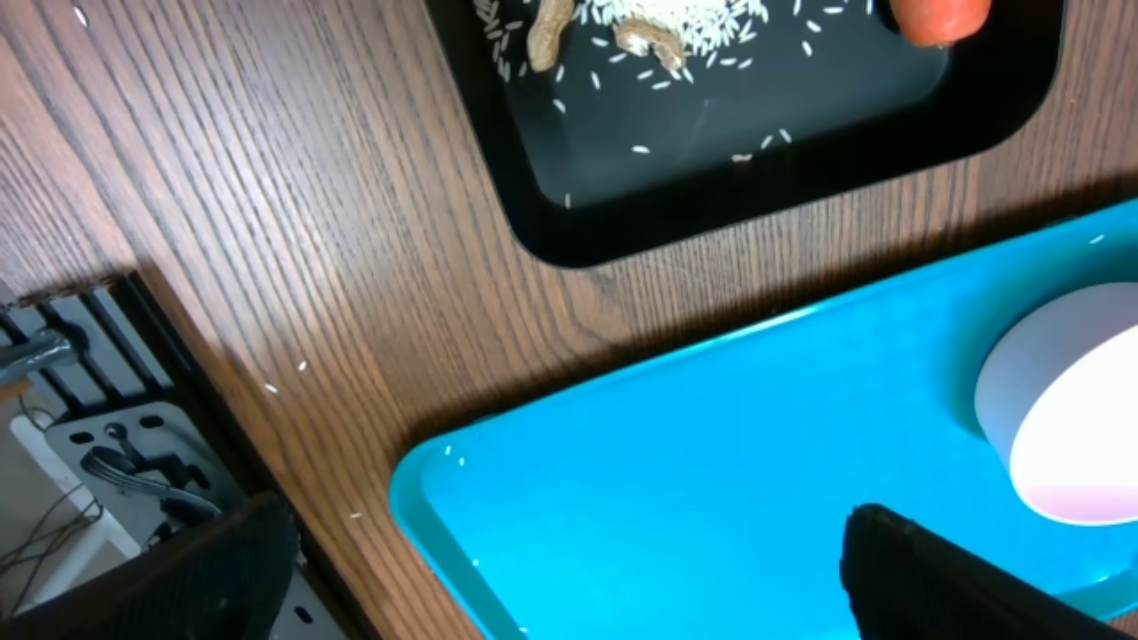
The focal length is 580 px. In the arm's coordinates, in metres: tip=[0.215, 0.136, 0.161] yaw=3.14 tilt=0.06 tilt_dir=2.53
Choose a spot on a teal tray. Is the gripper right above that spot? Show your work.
Teal tray: pixel (626, 512)
Where the gripper would land: (551, 219)
Gap right in the picture ~ 0.042 m
Gap up in the picture ~ -0.177 m
Picture right, in the arm's axes = (cos(yaw), sin(yaw)) = (cos(3.14), sin(3.14)) = (-1.000, 0.002)
Picture up, in the arm's axes = (-sin(yaw), cos(yaw)) = (-0.002, -1.000)
Move = gap right * picture right + gap up * picture up = 0.042 * (-1.000, 0.002) + (-0.177) * (-0.002, -1.000) = (-0.042, 0.177) m
Target = tip + move = (0.215, 0.136) + (-0.042, 0.177) = (0.173, 0.313) m
Length of the move = sqrt((-0.042)**2 + 0.177**2) = 0.182 m
Lined up (within 0.02 m)? 0.182 >= 0.02, so no
